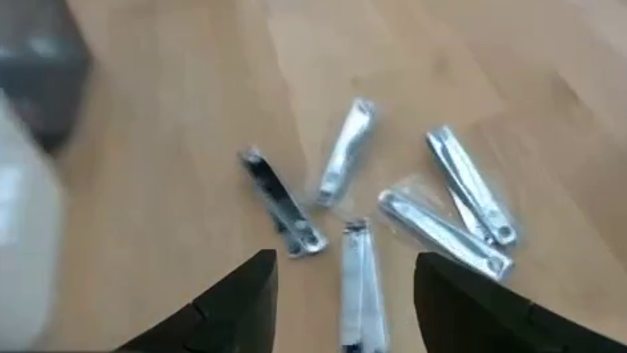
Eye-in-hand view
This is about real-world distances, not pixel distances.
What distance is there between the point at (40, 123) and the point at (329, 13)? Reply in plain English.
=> I'd say 24.2 centimetres.
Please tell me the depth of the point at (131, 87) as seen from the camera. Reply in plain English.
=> 34.3 centimetres, roughly.
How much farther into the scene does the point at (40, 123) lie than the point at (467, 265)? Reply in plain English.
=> By about 6.9 centimetres.
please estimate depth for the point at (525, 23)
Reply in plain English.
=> Somewhere near 34.4 centimetres.
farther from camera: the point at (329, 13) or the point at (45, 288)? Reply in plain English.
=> Looks like the point at (329, 13).
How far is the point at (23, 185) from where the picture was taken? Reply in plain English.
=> 22.4 centimetres or so.
